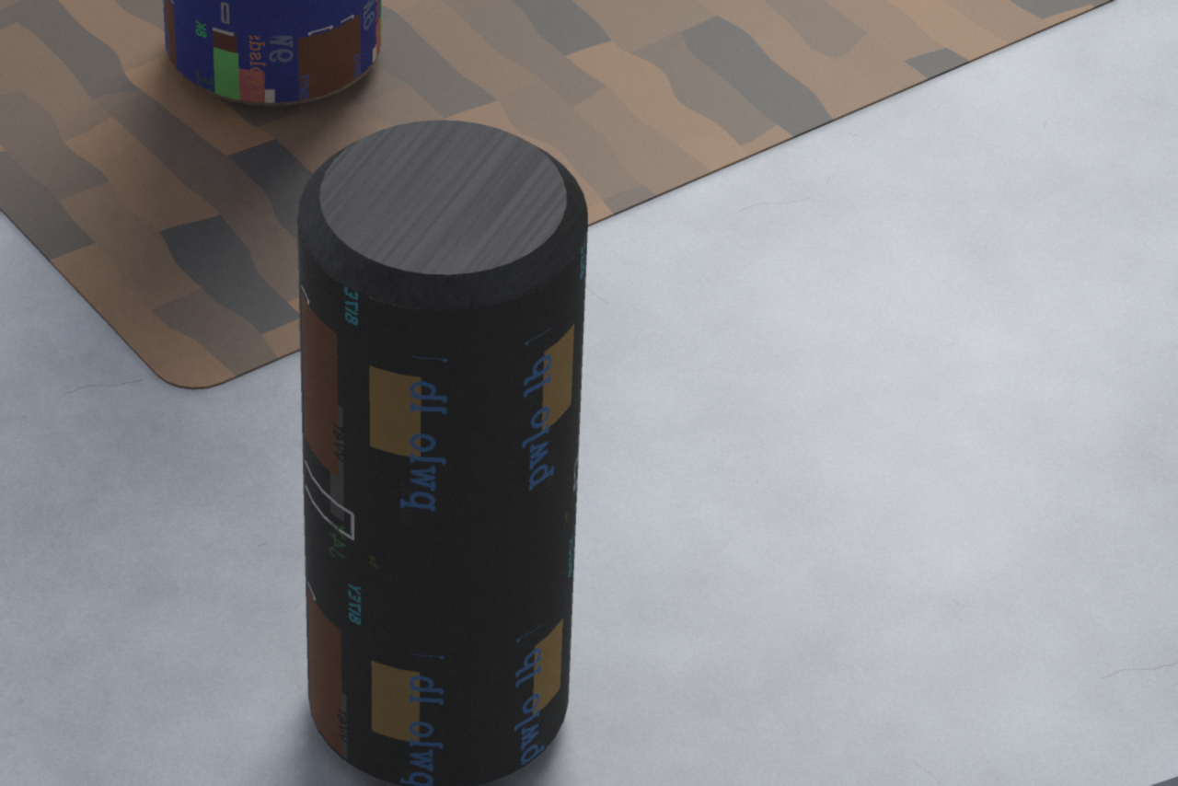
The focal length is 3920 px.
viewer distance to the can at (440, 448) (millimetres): 719
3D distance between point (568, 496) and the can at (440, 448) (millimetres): 40
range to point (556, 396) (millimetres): 725
